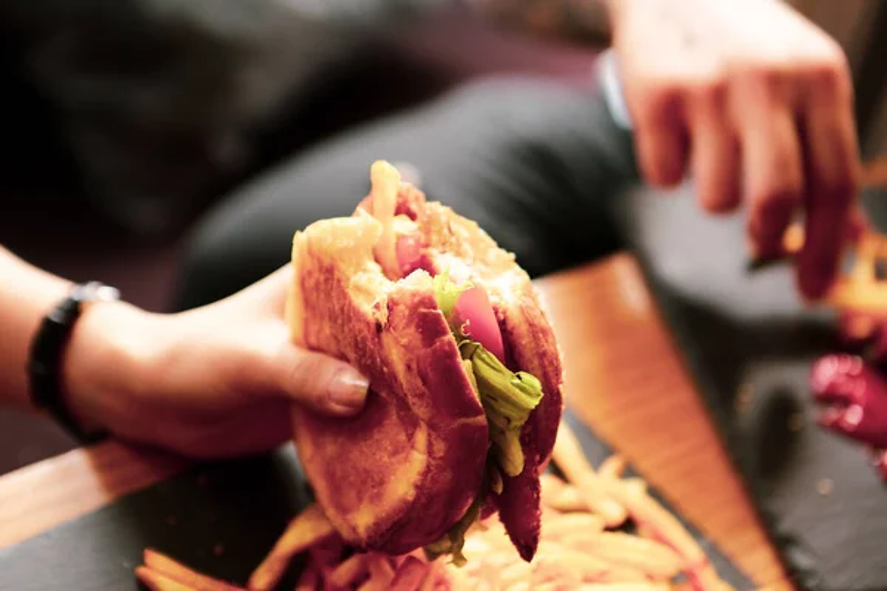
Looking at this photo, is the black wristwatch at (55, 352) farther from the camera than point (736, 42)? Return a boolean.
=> false
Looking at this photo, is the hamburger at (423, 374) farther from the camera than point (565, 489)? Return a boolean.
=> false
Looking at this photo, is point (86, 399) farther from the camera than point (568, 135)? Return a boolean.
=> false
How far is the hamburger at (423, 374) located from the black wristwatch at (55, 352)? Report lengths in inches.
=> About 7.6 inches, straight-line.
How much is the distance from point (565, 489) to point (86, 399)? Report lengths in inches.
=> Around 8.0 inches.
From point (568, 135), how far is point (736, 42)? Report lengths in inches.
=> The distance is about 6.1 inches.
